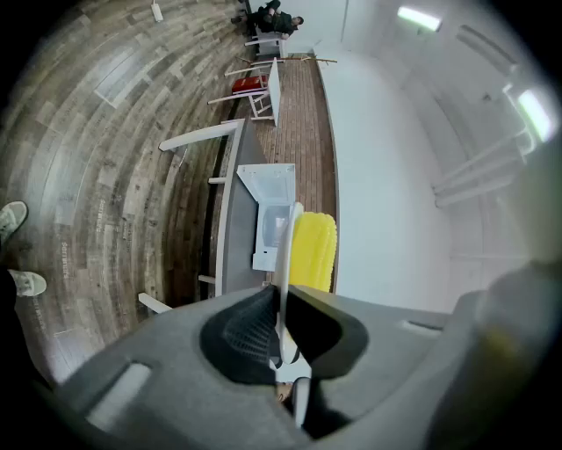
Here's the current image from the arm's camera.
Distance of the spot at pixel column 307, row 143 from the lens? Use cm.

140.6 cm

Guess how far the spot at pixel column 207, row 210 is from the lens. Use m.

1.393 m

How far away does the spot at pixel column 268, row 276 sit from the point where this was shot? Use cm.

126.7 cm

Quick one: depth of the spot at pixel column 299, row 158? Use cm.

138.9 cm

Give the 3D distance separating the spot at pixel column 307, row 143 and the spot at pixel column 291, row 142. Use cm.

18.7 cm

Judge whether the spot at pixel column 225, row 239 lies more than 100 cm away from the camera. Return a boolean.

false

